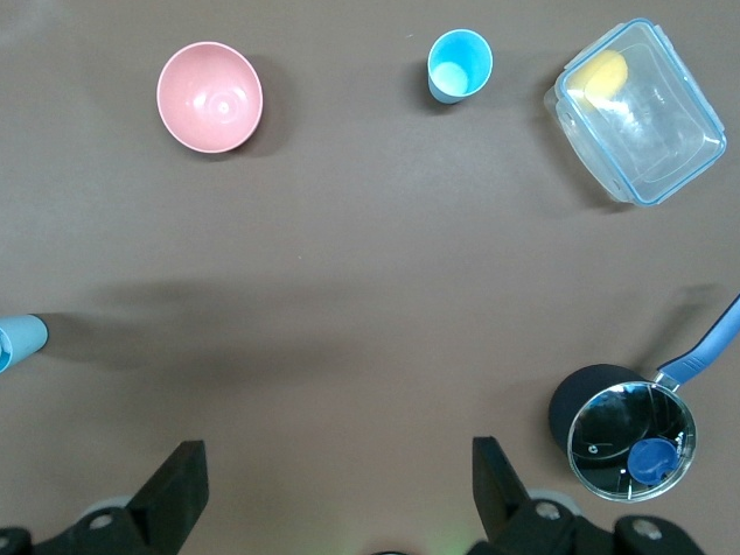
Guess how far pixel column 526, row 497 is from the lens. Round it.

0.11m

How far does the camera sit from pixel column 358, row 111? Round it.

0.62m

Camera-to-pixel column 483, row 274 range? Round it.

0.65m

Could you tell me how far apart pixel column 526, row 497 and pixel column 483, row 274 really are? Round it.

0.55m

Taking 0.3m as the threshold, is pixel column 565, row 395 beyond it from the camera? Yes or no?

Yes

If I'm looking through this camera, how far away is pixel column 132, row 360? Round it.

0.67m

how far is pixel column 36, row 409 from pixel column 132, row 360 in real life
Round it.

0.18m

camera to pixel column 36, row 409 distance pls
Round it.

0.69m

